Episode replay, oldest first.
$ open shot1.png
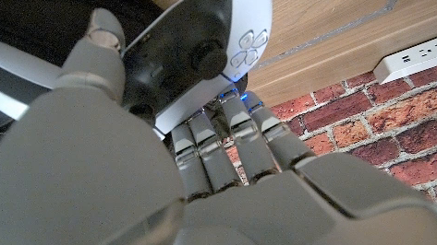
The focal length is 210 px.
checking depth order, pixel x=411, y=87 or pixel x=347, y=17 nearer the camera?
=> Pixel x=347, y=17
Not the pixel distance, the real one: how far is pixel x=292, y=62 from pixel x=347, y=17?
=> 11.9 centimetres
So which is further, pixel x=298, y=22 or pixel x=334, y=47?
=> Pixel x=334, y=47
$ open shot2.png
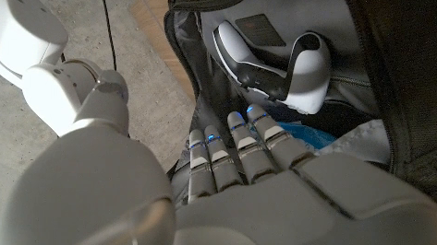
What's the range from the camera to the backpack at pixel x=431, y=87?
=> 12.6 centimetres
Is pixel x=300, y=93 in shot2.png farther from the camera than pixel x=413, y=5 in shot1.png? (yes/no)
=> No
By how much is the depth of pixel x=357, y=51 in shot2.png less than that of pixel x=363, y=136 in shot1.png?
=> 44.7 centimetres
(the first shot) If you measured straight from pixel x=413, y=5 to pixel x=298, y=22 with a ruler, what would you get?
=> 22.7 centimetres
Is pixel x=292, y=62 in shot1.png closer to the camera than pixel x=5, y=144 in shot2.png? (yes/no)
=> Yes
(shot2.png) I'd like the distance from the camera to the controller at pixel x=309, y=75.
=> 19.7 centimetres
